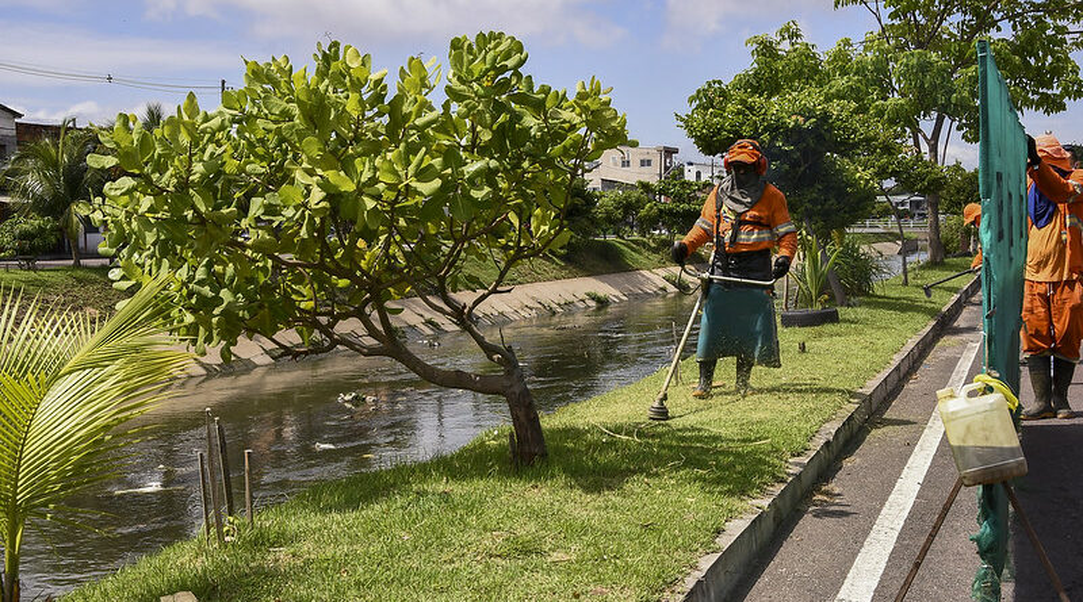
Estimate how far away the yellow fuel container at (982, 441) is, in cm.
340.8
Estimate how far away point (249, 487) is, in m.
5.172
